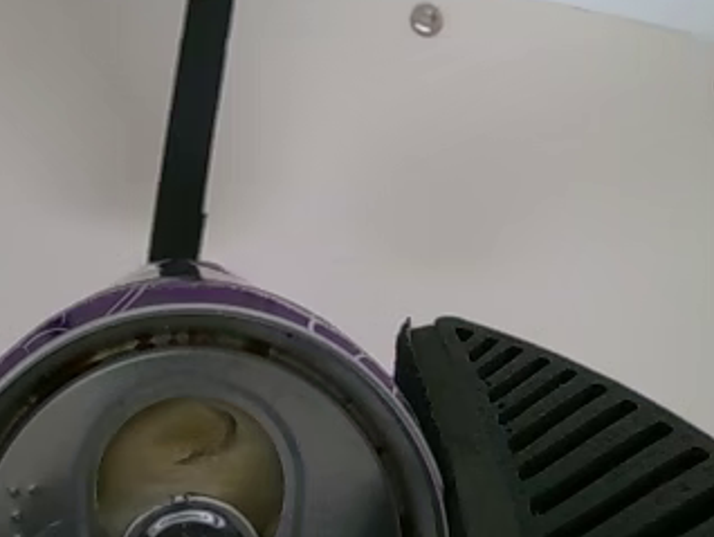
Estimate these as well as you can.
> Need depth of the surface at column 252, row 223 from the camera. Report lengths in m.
0.345 m
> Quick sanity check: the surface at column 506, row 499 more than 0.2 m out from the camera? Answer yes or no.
no
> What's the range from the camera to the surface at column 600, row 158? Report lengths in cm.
38.5 cm
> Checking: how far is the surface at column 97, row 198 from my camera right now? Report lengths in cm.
33.0 cm
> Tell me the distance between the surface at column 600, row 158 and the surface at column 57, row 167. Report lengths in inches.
8.8 in
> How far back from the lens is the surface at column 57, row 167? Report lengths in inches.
12.9 in
